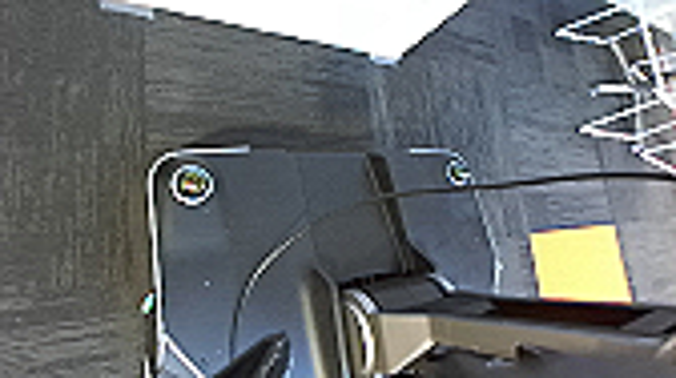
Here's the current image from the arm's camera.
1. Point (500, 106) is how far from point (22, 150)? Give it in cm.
Estimated: 145.5 cm.
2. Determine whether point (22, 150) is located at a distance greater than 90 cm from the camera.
no
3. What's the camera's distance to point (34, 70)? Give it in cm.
Maybe 67.0 cm.
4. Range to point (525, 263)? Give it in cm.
The camera is 126.8 cm from point (525, 263).
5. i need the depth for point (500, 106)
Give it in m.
It's 1.403 m away.
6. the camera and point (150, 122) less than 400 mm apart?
no
